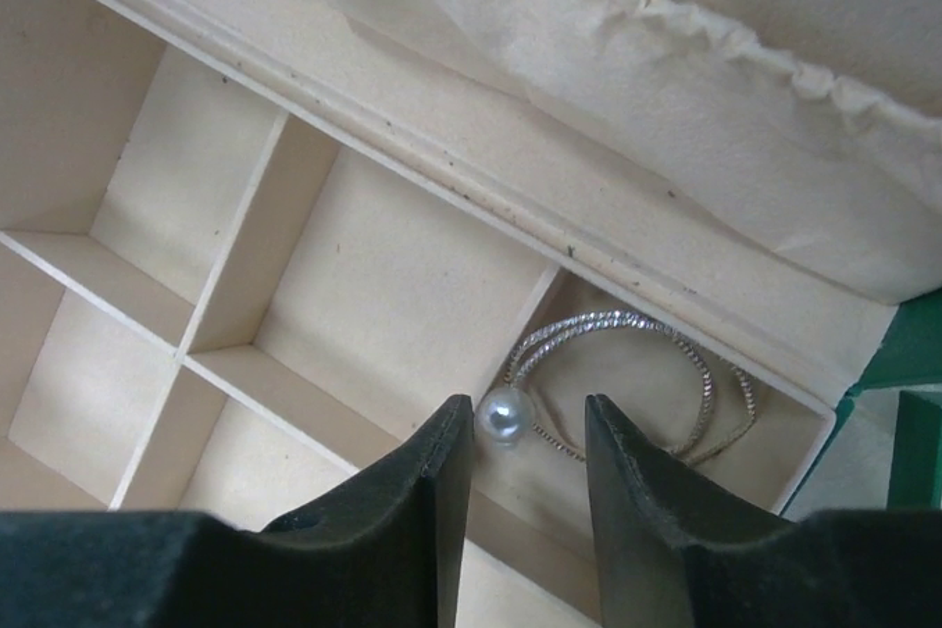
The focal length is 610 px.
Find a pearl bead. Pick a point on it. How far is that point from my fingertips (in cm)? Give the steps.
Where the fingertips would meet: pixel (527, 405), depth ≈ 15.0 cm
Pearl bead: pixel (507, 406), depth ≈ 15.4 cm
Forward = object depth - fingertip depth = 15.4 - 15.0 = 0.4 cm
Right of the fingertips ≈ -0.5 cm
Down from the fingertips ≈ 0.1 cm
Distance = √(forward² + right² + down²) = √(0.4² + (-0.5)² + 0.1²) = 0.6 cm
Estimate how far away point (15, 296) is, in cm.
19.4
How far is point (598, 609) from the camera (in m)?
0.167
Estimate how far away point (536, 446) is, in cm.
19.0
